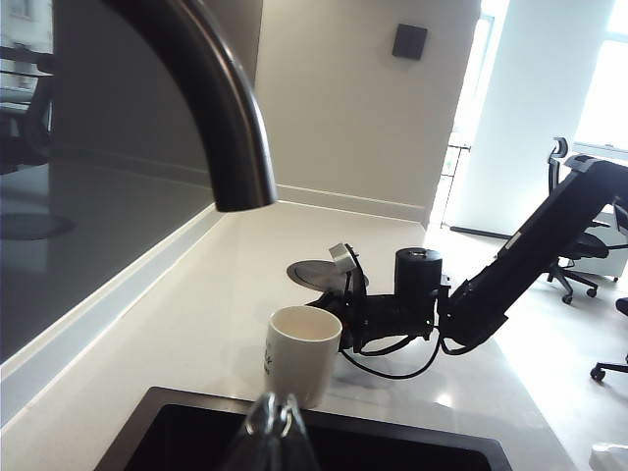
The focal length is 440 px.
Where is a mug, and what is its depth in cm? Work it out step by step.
Pixel: (304, 367)
Edges: (266, 349), (332, 361)
Span in pixels = √((332 - 266)² + (361 - 349)²) = 67 px
True span ≈ 7.6 cm
Depth = focal length × true span / span in pixels = 440 × 7.6 / 67 = 49.9 cm
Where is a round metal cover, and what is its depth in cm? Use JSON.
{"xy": [319, 275], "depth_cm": 87.3}
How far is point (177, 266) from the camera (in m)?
0.83
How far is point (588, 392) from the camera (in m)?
2.03
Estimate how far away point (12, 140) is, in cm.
40.1
